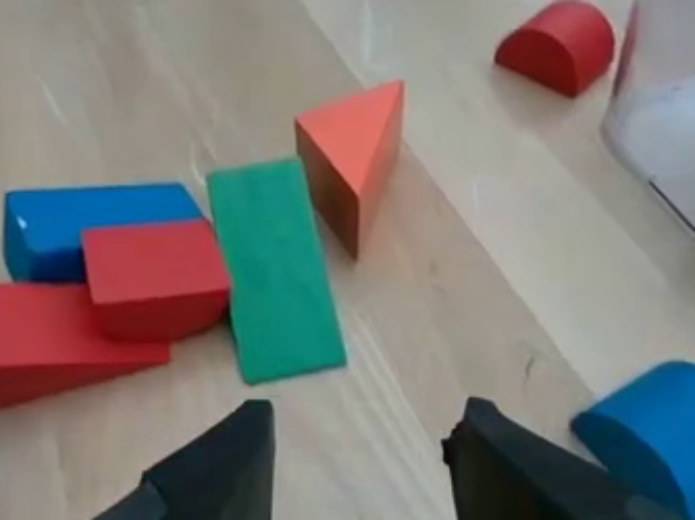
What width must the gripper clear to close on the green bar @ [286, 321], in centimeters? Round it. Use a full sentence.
The real-world width of the green bar @ [286, 321] is close to 3 centimeters.
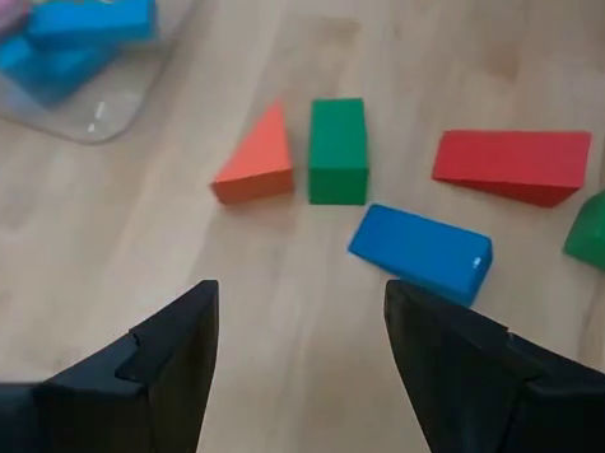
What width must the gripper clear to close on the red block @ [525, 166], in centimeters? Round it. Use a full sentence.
The real-world width of the red block @ [525, 166] is close to 3 centimeters.
